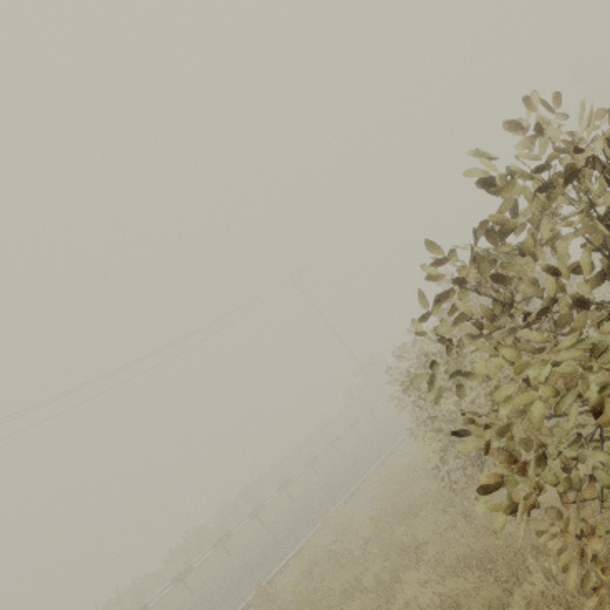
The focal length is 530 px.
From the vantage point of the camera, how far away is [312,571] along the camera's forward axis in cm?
1085

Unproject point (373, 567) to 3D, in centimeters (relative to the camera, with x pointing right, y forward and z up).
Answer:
(113, 814, -426)

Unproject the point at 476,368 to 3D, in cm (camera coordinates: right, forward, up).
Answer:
(91, 266, -34)

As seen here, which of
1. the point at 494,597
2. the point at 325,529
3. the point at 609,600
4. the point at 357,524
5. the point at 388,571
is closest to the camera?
the point at 609,600

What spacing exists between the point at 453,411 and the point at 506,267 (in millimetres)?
5697

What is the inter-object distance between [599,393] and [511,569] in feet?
16.1

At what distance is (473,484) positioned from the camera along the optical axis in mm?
8913

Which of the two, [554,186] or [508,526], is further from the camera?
[508,526]

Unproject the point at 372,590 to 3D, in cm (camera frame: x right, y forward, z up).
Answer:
(114, 840, -480)

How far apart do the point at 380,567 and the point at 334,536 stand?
5.32 metres

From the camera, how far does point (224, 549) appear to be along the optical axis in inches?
839

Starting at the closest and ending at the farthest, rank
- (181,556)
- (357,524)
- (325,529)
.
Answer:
(357,524)
(325,529)
(181,556)

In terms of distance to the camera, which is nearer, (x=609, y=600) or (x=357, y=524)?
(x=609, y=600)

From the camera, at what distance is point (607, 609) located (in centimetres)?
350

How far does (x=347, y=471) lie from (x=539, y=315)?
1788cm

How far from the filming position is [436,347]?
29.6 ft

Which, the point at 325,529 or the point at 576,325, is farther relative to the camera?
the point at 325,529

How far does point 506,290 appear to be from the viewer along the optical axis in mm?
4101

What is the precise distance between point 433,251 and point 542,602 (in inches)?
143

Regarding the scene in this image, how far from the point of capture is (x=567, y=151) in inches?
98.3
